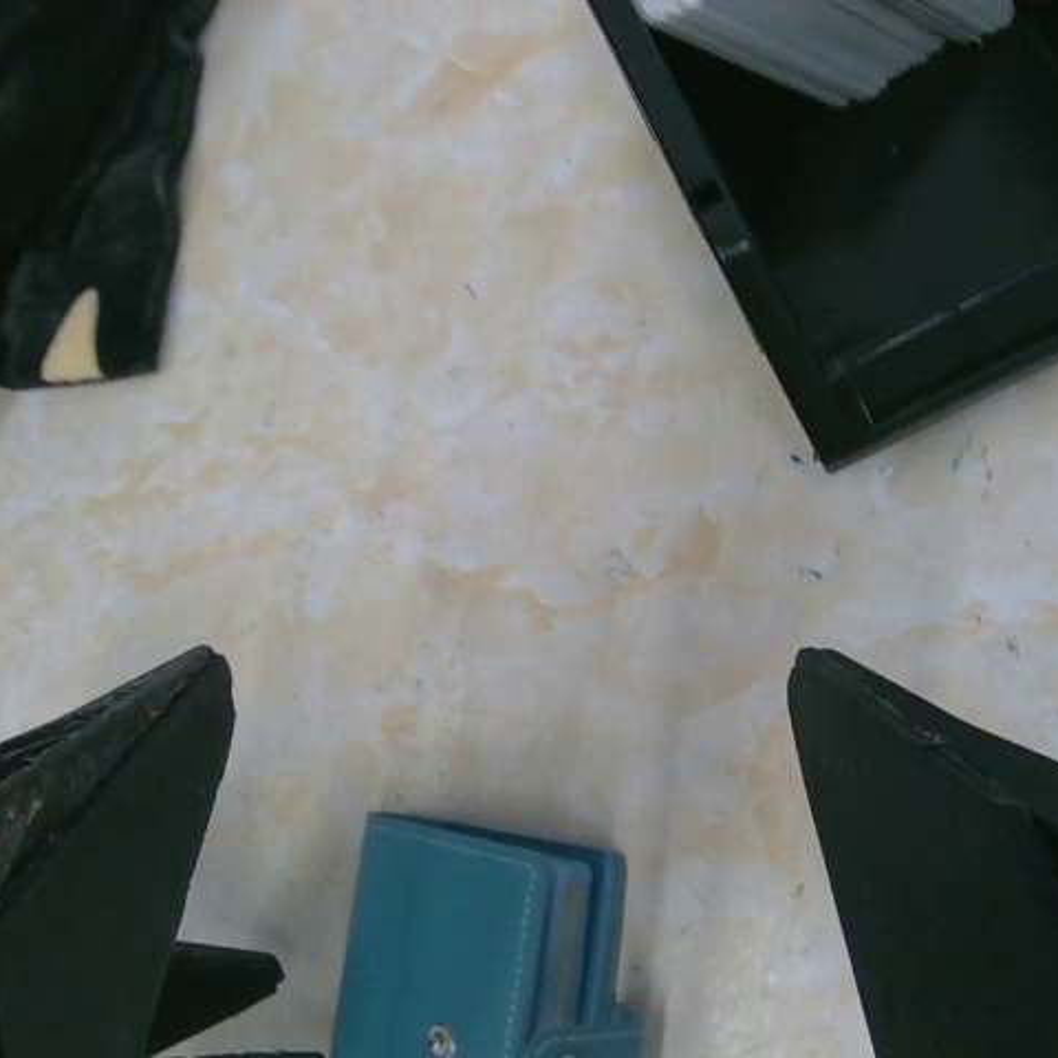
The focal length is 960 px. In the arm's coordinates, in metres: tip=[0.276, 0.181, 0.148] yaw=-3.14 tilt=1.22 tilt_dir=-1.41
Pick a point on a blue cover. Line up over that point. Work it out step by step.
Blue cover: at (466, 924)
Where the gripper would land: (719, 746)
Error right in the picture ≈ -0.063 m
Error up in the picture ≈ -0.046 m
Picture right, in the arm's axes = (cos(yaw), sin(yaw)) = (cos(-3.14), sin(-3.14)) = (-1.000, -0.002)
Picture up, in the arm's axes = (-sin(yaw), cos(yaw)) = (0.002, -1.000)
Move = error right × picture right + error up × picture up = -0.063 × (-1.000, -0.002) + (-0.046) × (0.002, -1.000) = (0.063, 0.046) m
New position = tip + move = (0.276, 0.181) + (0.063, 0.046) = (0.339, 0.227) m
Length of the move = √(0.063² + 0.046²) = 0.078 m
Lined up already (within 0.02 m)? 0.078 ≥ 0.02, so no
